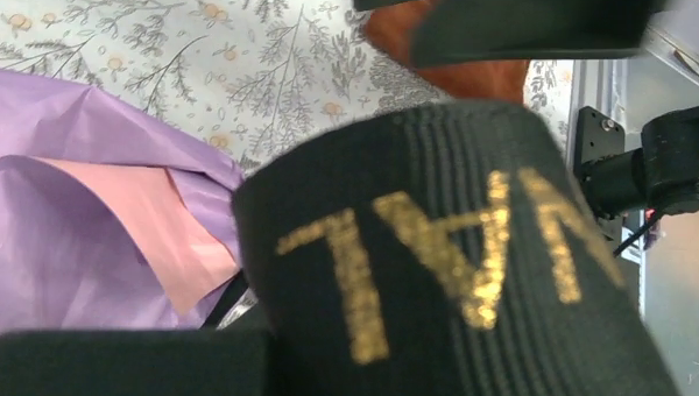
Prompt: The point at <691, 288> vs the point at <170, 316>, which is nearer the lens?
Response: The point at <170, 316>

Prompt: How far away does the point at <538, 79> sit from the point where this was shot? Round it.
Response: About 57 cm

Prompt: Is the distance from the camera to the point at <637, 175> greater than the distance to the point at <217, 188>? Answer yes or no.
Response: Yes

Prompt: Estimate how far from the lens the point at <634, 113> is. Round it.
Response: About 64 cm

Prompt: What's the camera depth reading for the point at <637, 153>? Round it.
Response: About 50 cm

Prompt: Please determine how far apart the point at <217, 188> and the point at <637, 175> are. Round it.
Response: About 41 cm

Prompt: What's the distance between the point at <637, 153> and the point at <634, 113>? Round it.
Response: About 17 cm

